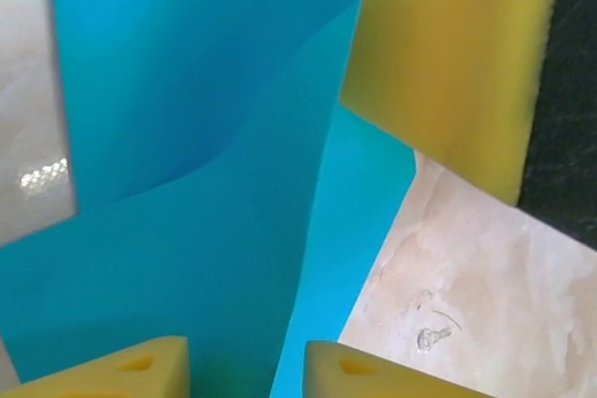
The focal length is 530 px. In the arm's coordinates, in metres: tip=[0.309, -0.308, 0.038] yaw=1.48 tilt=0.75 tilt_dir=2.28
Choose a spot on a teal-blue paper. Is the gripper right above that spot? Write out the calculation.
Teal-blue paper: pixel (204, 44)
Going straight down, the gripper lands at: (189, 334)
Offset right in the image ≈ 0.004 m
Offset up in the image ≈ 0.065 m
Image right, in the arm's axes = (cos(yaw), sin(yaw)) = (cos(1.48), sin(1.48)) = (0.091, 0.996)
Image up, in the arm's axes = (-sin(yaw), cos(yaw)) = (-0.996, 0.091)
Move = offset right × image right + offset up × image up = 0.004 × (0.091, 0.996) + 0.065 × (-0.996, 0.091) = (-0.064, 0.010) m
Target = tip + move = (0.309, -0.308) + (-0.064, 0.010) = (0.245, -0.298) m
Distance to move = √((-0.064)² + 0.010²) = 0.065 m
Lined up (within 0.02 m)? 0.065 ≥ 0.02, so no
